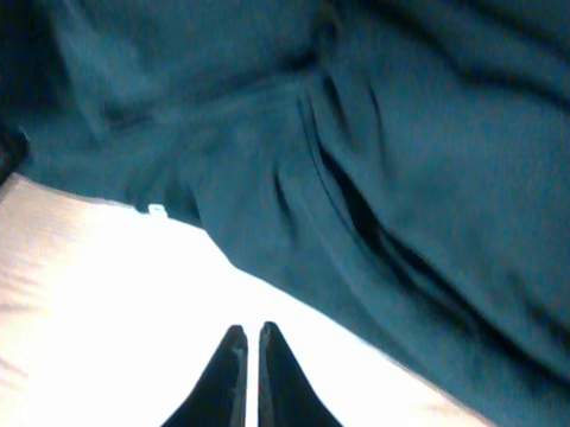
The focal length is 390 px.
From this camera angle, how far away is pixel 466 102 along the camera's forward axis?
21.9cm

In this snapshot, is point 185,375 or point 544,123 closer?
point 544,123

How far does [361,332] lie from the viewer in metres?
0.257

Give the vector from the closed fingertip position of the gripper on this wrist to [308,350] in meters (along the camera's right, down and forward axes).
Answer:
(0.024, 0.060, 0.174)

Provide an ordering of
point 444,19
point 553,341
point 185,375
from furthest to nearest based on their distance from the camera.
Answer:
point 185,375
point 553,341
point 444,19

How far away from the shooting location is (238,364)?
75 mm

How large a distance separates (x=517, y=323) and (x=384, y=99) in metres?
0.157

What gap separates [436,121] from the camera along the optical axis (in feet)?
0.729

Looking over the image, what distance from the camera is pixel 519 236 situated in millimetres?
237

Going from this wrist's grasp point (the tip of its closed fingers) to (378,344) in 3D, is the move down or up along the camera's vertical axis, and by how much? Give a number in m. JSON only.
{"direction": "down", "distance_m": 0.052}

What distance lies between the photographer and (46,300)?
272mm

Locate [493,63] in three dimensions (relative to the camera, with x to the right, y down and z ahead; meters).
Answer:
(0.110, -0.080, 0.213)

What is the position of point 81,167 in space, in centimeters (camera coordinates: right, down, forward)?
(-12.8, -2.9, 23.1)

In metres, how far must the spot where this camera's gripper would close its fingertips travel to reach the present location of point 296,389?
0.030

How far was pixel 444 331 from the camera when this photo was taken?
244 mm

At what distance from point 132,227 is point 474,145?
21.6cm

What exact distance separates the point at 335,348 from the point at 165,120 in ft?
0.610

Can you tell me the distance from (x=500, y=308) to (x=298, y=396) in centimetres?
22.1

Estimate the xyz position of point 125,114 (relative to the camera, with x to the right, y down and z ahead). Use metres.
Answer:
(-0.095, -0.059, 0.221)

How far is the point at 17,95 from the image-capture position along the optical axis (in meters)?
0.225

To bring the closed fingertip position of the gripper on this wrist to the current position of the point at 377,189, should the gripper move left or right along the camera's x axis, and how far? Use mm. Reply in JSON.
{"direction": "right", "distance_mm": 63}

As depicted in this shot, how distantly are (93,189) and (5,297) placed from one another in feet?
0.400

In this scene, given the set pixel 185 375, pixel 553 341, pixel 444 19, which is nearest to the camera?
pixel 444 19

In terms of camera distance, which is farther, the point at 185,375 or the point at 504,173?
the point at 185,375

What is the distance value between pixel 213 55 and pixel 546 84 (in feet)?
0.586

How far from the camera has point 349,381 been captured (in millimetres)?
273

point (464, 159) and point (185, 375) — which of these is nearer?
point (464, 159)
